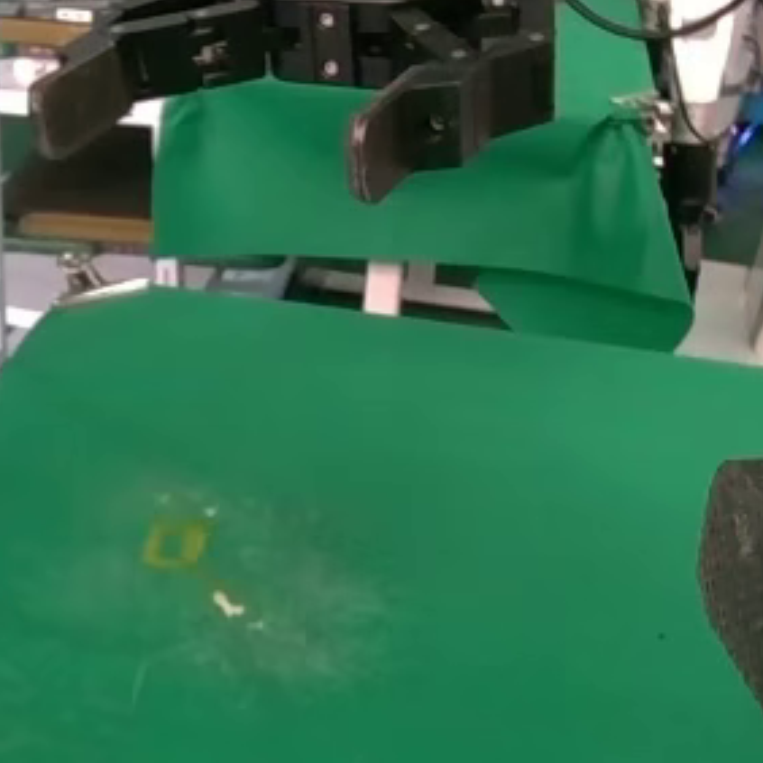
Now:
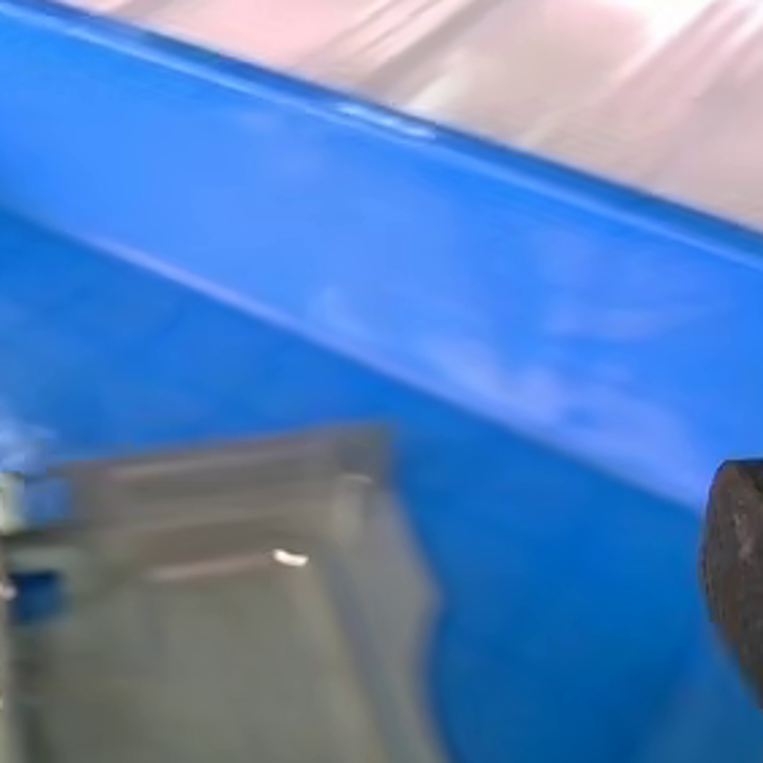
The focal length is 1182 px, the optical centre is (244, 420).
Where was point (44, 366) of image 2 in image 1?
out of view
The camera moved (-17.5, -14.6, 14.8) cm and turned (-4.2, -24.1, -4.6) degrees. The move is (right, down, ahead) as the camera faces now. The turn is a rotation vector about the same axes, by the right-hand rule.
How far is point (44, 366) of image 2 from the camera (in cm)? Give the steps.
In image 1: out of view, so can't triangulate
Depth by eye ≈ 32.1 cm
